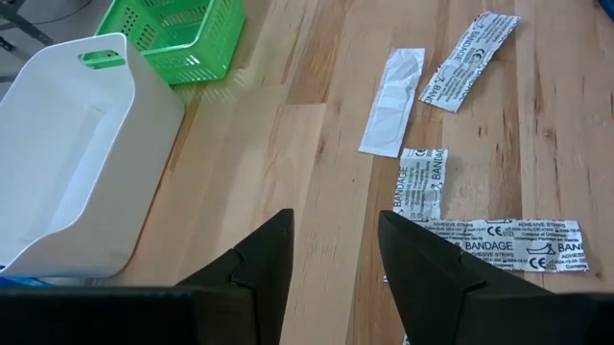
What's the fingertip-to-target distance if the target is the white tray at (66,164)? roughly 343 mm
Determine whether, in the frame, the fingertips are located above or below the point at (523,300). above
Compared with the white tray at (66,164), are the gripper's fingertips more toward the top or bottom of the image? bottom
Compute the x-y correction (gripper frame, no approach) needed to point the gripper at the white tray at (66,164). left by 266 mm, down by 44 mm
